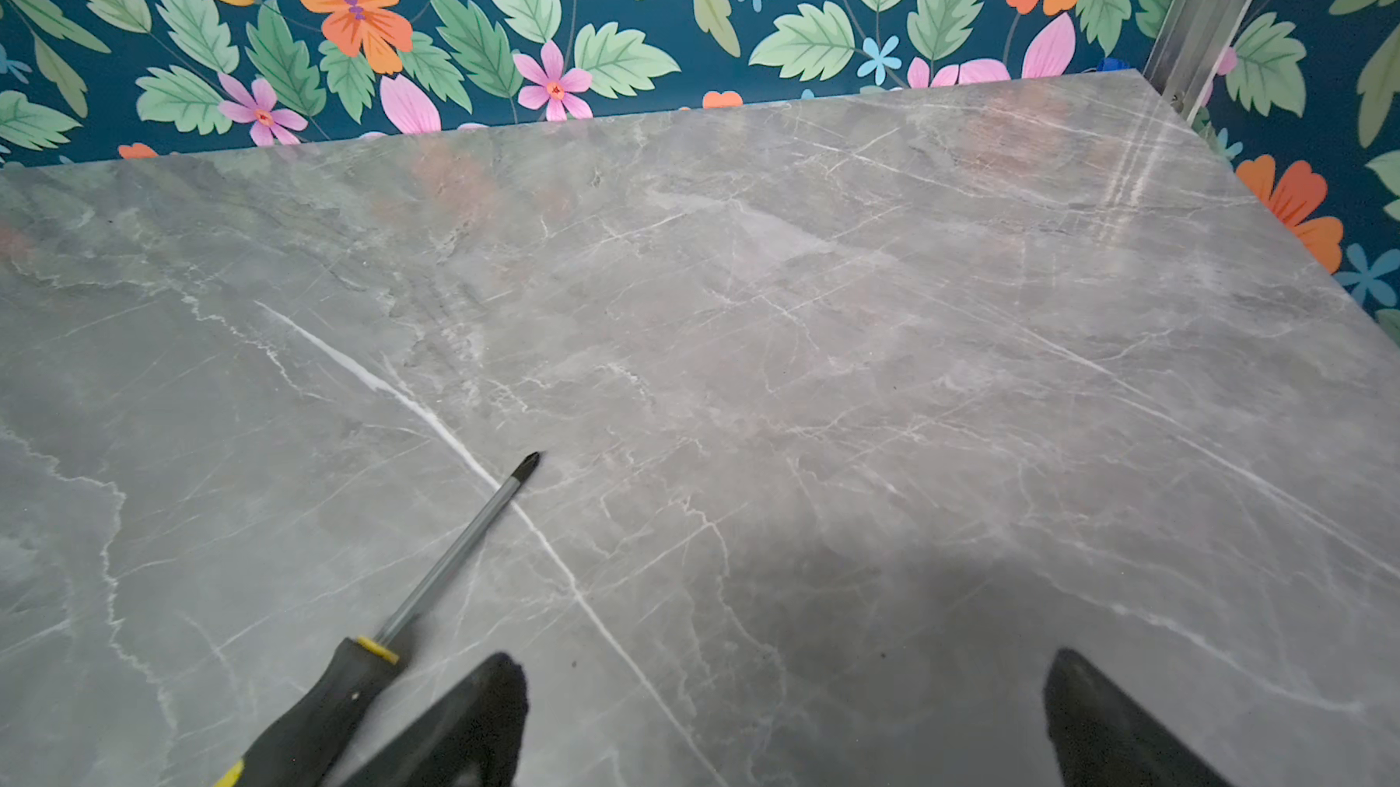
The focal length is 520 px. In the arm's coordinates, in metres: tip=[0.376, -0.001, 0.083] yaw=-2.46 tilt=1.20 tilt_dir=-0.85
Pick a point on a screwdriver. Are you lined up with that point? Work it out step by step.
Screwdriver: at (270, 785)
Going straight down, the gripper lands at: (794, 748)
Offset right in the image ≈ -0.138 m
Offset up in the image ≈ -0.007 m
Image right, in the arm's axes = (cos(yaw), sin(yaw)) = (cos(-2.46), sin(-2.46)) = (-0.777, -0.630)
Image up, in the arm's axes = (-sin(yaw), cos(yaw)) = (0.630, -0.777)
Move = offset right × image right + offset up × image up = -0.138 × (-0.777, -0.630) + (-0.007) × (0.630, -0.777) = (0.103, 0.092) m
New position = tip + move = (0.376, -0.001) + (0.103, 0.092) = (0.479, 0.091) m
Length of the move = √(0.103² + 0.092²) = 0.138 m
Lined up (within 0.02 m)? 0.138 ≥ 0.02, so no
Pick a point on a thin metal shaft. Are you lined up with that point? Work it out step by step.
Thin metal shaft: at (461, 547)
Going straight down, the gripper lands at: (794, 748)
Offset right in the image ≈ -0.117 m
Offset up in the image ≈ 0.057 m
Image right, in the arm's axes = (cos(yaw), sin(yaw)) = (cos(-2.46), sin(-2.46)) = (-0.777, -0.630)
Image up, in the arm's axes = (-sin(yaw), cos(yaw)) = (0.630, -0.777)
Move = offset right × image right + offset up × image up = -0.117 × (-0.777, -0.630) + 0.057 × (0.630, -0.777) = (0.127, 0.029) m
New position = tip + move = (0.376, -0.001) + (0.127, 0.029) = (0.503, 0.028) m
Length of the move = √(0.127² + 0.029²) = 0.130 m
Lined up (within 0.02 m)? 0.130 ≥ 0.02, so no
